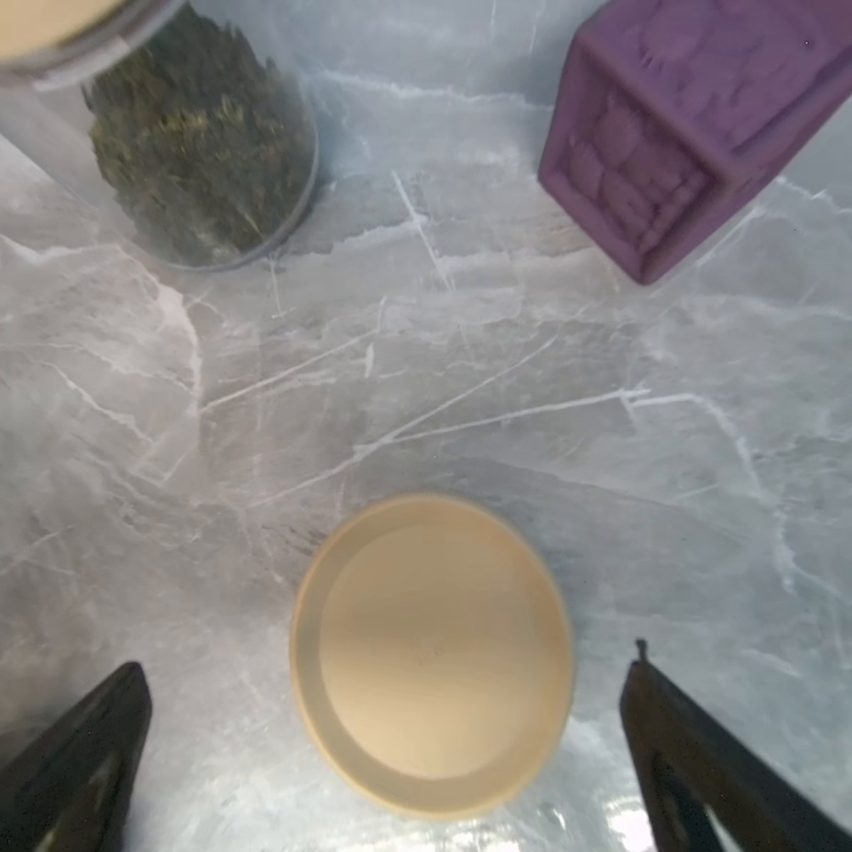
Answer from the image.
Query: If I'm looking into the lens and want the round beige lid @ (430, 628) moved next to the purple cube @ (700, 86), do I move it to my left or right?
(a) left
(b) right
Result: a
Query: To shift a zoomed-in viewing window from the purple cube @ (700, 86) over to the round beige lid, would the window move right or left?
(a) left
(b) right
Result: a
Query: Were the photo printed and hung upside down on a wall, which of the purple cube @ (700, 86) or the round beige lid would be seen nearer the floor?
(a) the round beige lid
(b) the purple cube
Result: b
